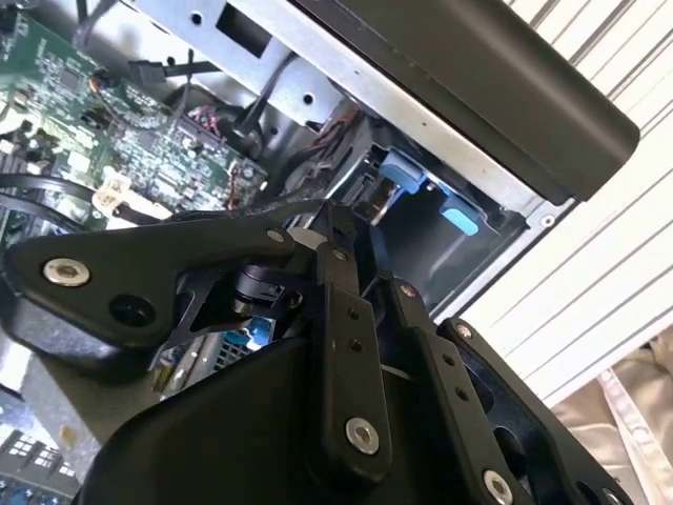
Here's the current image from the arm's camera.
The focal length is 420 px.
- Is pixel column 21, row 308 further away from the camera than pixel column 465, row 378? Reply YES or NO.
- NO
- How much extra distance from the camera does pixel column 70, row 198 have compared with pixel column 480, row 370?
- 215 millimeters
- is pixel column 370, row 428 closer than 30 millimeters to the camera
Reply YES or NO.
- NO
